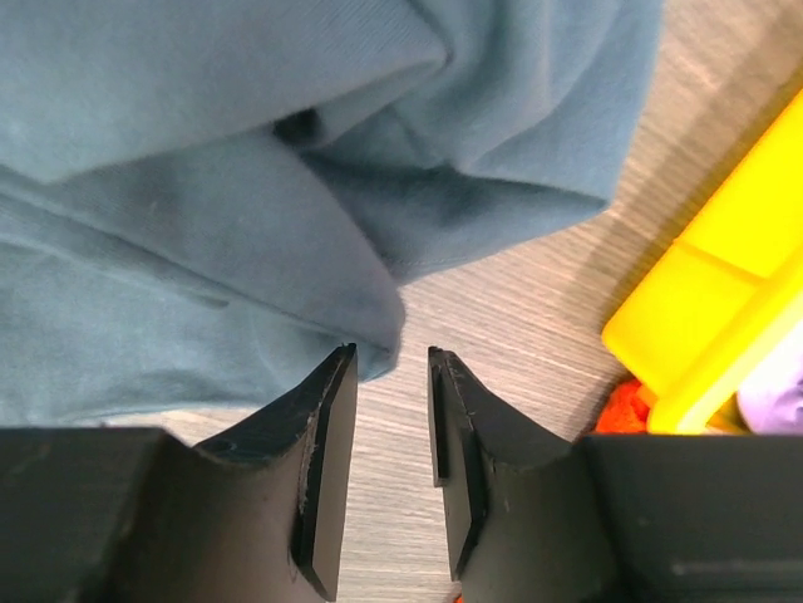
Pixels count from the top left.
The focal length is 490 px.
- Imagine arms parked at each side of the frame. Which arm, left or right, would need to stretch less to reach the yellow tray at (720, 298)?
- Right.
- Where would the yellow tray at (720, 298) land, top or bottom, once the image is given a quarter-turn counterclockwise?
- Top.
